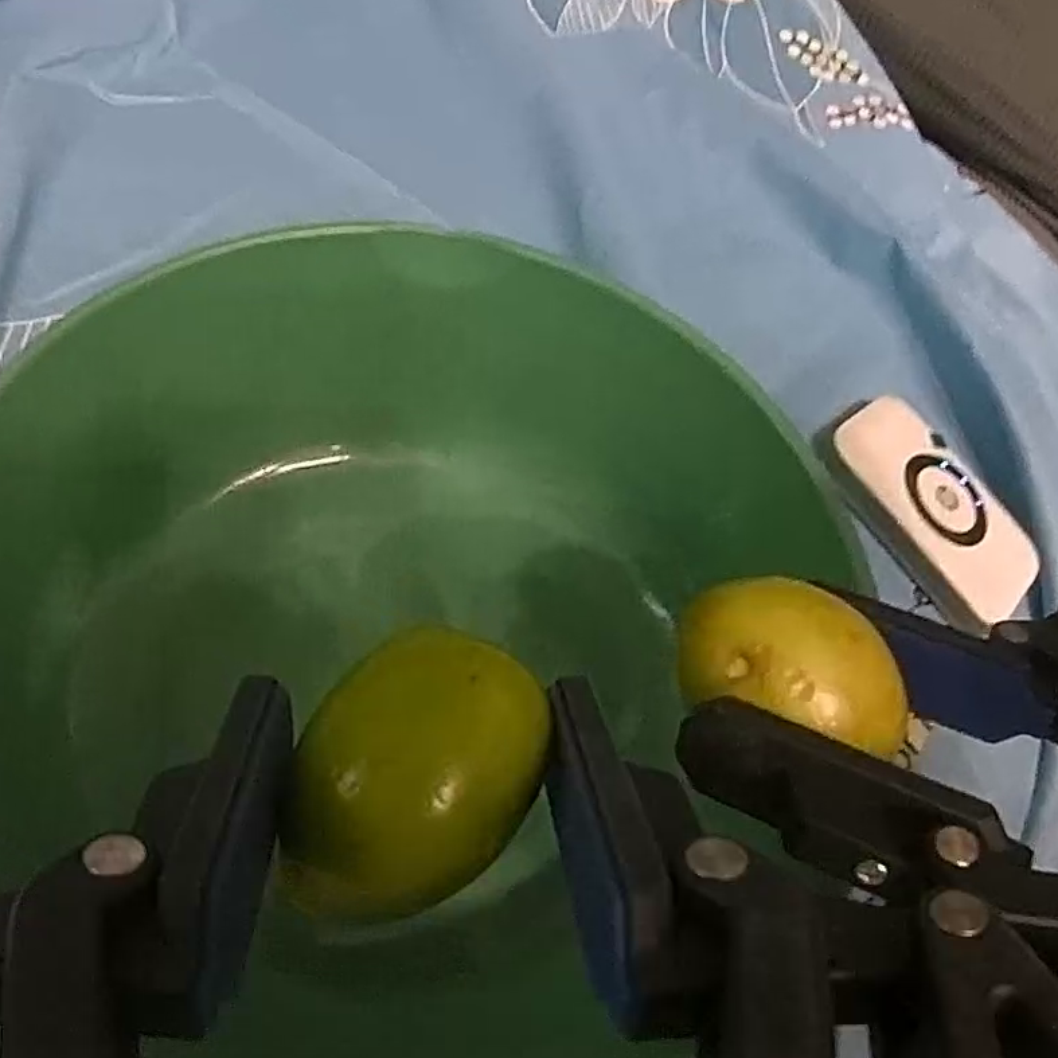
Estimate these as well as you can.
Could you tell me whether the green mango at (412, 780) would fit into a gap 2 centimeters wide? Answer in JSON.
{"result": false}

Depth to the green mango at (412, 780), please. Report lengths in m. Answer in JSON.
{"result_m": 0.10}

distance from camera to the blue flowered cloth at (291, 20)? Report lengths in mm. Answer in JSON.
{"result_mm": 414}

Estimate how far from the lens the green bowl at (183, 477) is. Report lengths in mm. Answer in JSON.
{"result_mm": 218}

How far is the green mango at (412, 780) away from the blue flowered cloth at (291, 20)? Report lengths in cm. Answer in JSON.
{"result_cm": 45}

